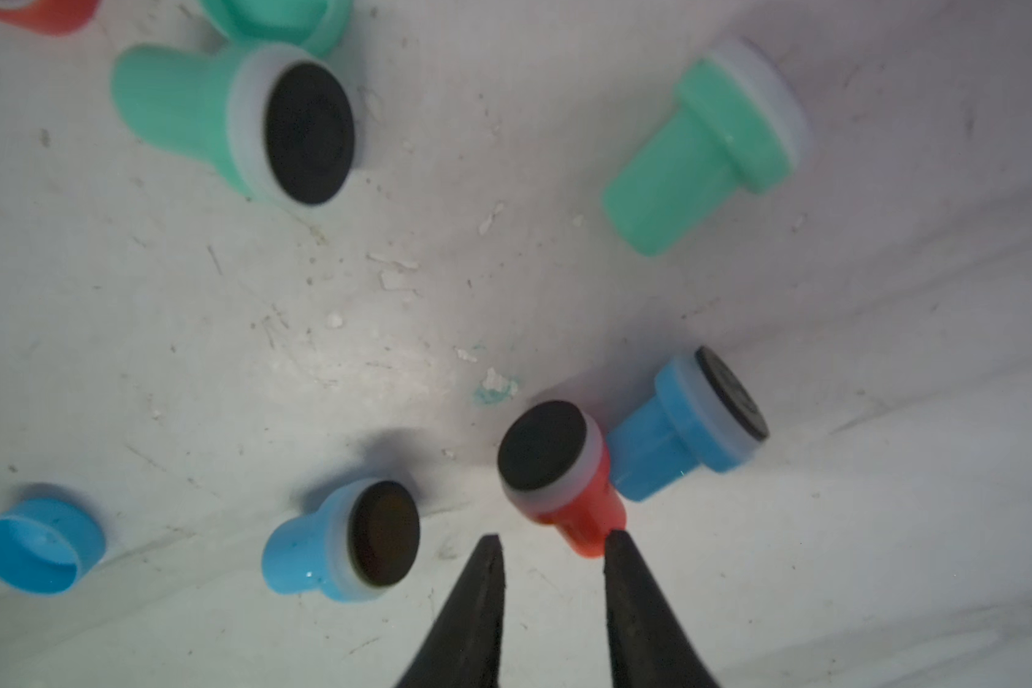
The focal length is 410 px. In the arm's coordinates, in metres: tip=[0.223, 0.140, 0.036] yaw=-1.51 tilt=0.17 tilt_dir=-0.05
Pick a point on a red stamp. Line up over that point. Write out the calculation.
Red stamp: pixel (558, 470)
Spot straight below the gripper: (553, 541)
Error right in the image ≈ 0.000 m
Error up in the image ≈ 0.019 m
Image right, in the arm's axes = (cos(yaw), sin(yaw)) = (cos(-1.51), sin(-1.51)) = (0.061, -0.998)
Image up, in the arm's axes = (-sin(yaw), cos(yaw)) = (0.998, 0.061)
Move = error right · image right + error up · image up = 0.000 · (0.061, -0.998) + 0.019 · (0.998, 0.061) = (0.019, 0.001) m
New position = tip + move = (0.223, 0.140) + (0.019, 0.001) = (0.242, 0.141) m
Length of the move = √(0.019² + 0.001²) = 0.019 m
Lined up already (within 0.02 m)? 0.019 < 0.02, so yes
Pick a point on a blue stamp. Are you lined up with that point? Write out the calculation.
Blue stamp: pixel (691, 433)
Spot straight below the gripper: (553, 541)
Error right in the image ≈ 0.029 m
Error up in the image ≈ 0.029 m
Image right, in the arm's axes = (cos(yaw), sin(yaw)) = (cos(-1.51), sin(-1.51)) = (0.061, -0.998)
Image up, in the arm's axes = (-sin(yaw), cos(yaw)) = (0.998, 0.061)
Move = error right · image right + error up · image up = 0.029 · (0.061, -0.998) + 0.029 · (0.998, 0.061) = (0.031, -0.027) m
New position = tip + move = (0.223, 0.140) + (0.031, -0.027) = (0.254, 0.113) m
Length of the move = √(0.031² + (-0.027)²) = 0.041 m
Lined up (within 0.02 m)? 0.041 ≥ 0.02, so no
